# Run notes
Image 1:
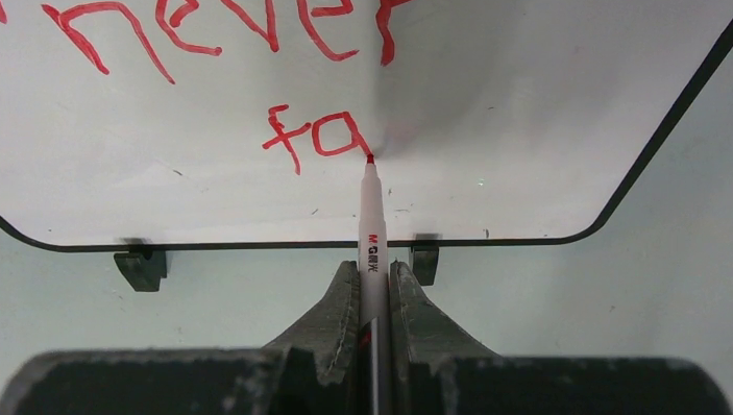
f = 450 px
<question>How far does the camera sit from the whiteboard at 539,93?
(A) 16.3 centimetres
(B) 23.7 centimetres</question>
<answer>A</answer>
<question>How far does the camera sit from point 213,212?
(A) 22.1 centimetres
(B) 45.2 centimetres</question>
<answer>A</answer>
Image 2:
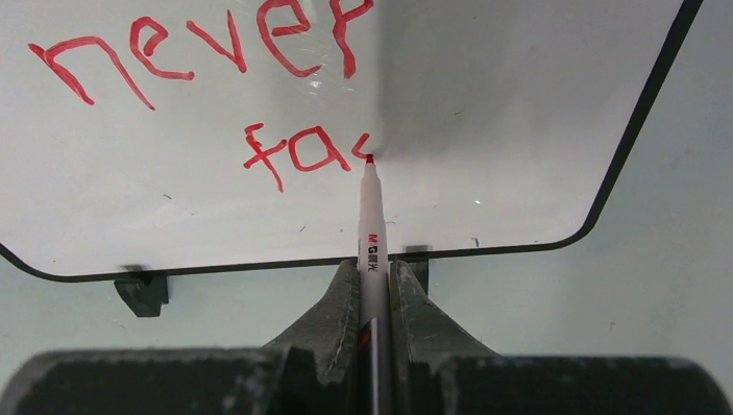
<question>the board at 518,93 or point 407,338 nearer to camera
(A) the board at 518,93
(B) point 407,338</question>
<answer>B</answer>
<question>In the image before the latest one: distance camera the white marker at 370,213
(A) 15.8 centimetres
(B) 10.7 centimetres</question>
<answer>A</answer>
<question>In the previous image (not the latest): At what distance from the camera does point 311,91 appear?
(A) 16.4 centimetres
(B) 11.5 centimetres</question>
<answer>A</answer>
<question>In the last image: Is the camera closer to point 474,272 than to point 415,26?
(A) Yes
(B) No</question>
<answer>B</answer>
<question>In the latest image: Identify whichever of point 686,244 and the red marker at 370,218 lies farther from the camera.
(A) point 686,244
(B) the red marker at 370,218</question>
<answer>A</answer>
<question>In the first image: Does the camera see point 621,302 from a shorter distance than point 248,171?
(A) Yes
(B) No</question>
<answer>B</answer>
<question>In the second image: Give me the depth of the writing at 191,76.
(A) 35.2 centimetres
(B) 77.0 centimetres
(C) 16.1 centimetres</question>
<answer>C</answer>
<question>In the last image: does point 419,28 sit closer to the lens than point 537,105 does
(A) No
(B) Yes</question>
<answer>B</answer>
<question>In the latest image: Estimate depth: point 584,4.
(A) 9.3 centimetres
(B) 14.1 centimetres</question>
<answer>B</answer>
